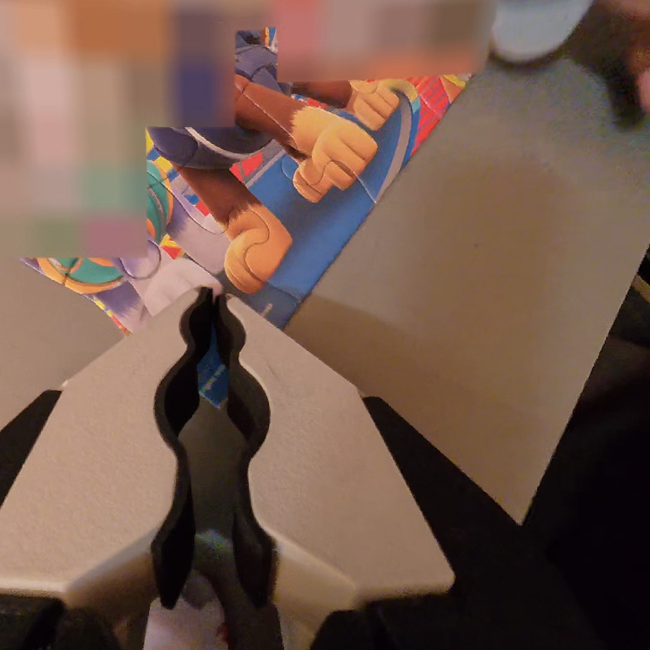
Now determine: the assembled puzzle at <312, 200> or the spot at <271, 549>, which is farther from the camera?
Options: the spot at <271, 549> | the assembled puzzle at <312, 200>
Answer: the assembled puzzle at <312, 200>
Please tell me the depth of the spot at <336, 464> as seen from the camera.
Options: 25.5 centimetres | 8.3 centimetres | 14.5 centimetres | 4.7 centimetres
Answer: 8.3 centimetres
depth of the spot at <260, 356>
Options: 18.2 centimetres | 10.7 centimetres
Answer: 10.7 centimetres
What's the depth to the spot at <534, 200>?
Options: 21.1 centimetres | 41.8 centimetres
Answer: 21.1 centimetres
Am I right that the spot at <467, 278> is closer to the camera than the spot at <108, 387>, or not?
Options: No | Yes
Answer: No
